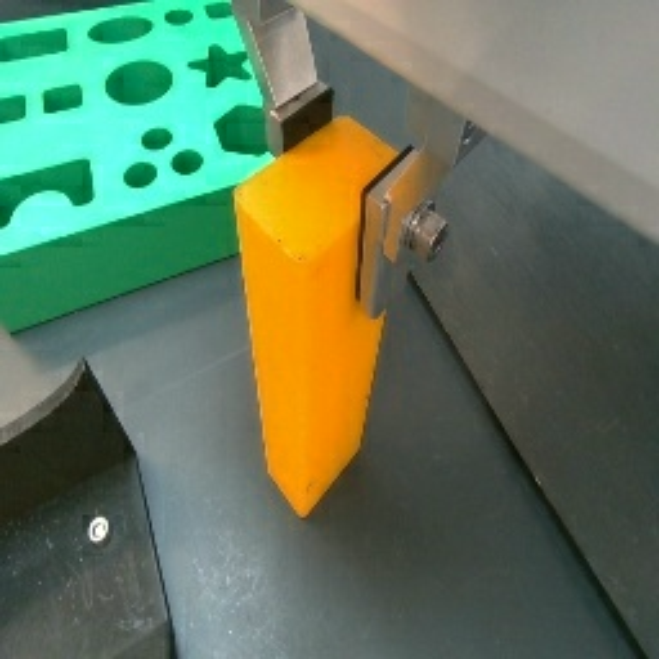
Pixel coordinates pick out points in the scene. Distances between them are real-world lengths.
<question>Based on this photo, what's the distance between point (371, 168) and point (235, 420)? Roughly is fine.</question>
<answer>159 mm</answer>
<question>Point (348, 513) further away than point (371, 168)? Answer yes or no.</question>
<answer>yes</answer>
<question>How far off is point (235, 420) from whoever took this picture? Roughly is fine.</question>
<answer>248 mm</answer>
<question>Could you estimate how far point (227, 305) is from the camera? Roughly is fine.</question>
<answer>288 mm</answer>
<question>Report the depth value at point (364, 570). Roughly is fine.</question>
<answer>214 mm</answer>
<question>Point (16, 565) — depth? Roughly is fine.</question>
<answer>197 mm</answer>
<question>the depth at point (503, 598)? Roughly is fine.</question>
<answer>211 mm</answer>
